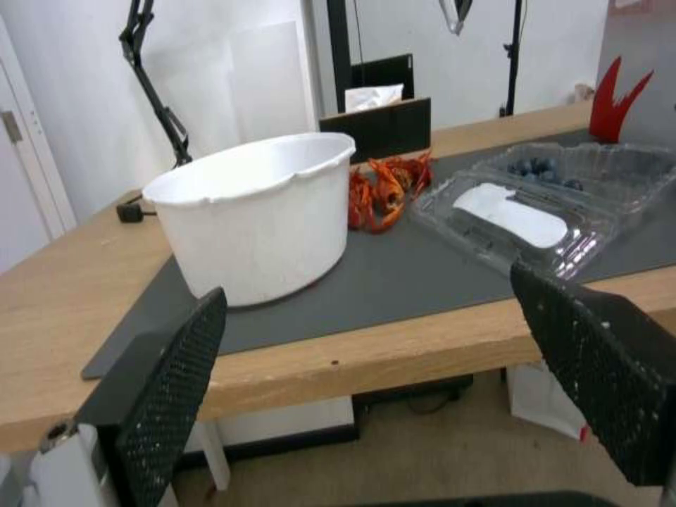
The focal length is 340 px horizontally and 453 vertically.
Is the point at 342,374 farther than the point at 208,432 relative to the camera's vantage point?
No

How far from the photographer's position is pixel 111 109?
82.3 centimetres

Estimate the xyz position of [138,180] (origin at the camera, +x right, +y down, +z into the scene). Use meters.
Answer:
(-0.514, -0.154, 0.880)

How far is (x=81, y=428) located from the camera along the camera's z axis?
2.39 inches

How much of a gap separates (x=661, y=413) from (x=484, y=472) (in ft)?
3.714

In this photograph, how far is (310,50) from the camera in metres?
0.821

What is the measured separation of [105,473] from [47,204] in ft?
2.938

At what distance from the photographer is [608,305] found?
0.279 feet

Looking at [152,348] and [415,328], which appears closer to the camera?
[152,348]

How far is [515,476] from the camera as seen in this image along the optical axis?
3.274 ft

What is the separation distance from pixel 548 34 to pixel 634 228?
2.976 metres

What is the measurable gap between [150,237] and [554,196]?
1.893 feet

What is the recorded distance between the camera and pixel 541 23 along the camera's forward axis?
2599 millimetres

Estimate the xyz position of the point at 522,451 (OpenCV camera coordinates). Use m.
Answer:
(0.582, 0.450, 1.048)

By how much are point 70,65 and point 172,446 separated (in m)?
0.993

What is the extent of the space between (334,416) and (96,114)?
0.949 m

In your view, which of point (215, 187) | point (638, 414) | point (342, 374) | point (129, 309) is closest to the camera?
point (638, 414)

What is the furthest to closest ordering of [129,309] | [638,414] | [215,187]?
[215,187]
[129,309]
[638,414]

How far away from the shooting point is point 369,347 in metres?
0.263

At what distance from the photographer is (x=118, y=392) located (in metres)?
0.070

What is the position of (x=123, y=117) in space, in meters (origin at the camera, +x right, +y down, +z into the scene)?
(-0.523, -0.261, 0.830)

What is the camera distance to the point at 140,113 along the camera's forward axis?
82.7 cm
